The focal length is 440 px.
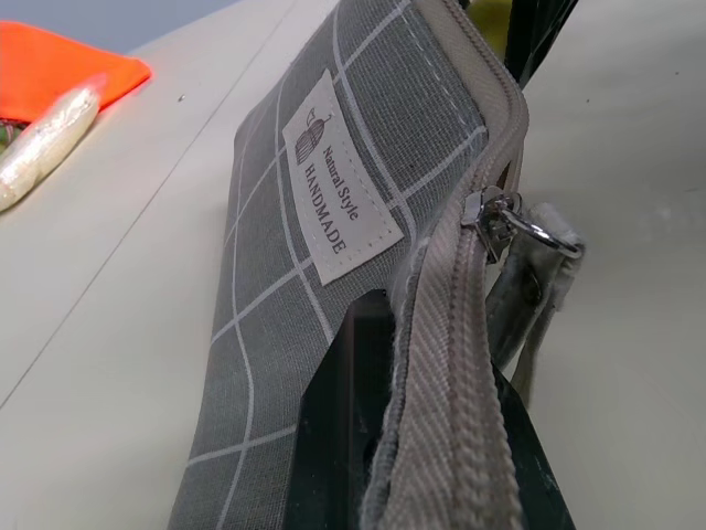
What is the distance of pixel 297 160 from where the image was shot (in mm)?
142

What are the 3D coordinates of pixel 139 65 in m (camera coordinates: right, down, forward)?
(-0.264, -0.250, 0.534)

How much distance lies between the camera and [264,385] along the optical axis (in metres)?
0.125

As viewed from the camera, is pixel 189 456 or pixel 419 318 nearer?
pixel 419 318

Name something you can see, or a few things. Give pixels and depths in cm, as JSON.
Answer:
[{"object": "grid pouch", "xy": [298, 222], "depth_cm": 13.4}]

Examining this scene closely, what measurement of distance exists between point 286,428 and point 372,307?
0.054 metres

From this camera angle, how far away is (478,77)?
0.096 meters

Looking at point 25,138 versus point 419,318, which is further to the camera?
point 25,138

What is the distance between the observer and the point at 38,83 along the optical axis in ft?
1.561

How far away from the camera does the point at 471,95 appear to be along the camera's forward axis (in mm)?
97

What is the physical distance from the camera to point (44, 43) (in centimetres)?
51.0

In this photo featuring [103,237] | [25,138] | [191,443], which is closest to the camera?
[191,443]

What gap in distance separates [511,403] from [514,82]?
0.217ft

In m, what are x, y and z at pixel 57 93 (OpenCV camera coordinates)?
(-0.328, -0.194, 0.480)

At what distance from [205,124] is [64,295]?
0.153 m

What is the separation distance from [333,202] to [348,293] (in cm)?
2.8

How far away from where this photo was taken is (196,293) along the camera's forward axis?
17.9 centimetres

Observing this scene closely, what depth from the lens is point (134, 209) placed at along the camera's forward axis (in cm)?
27.2
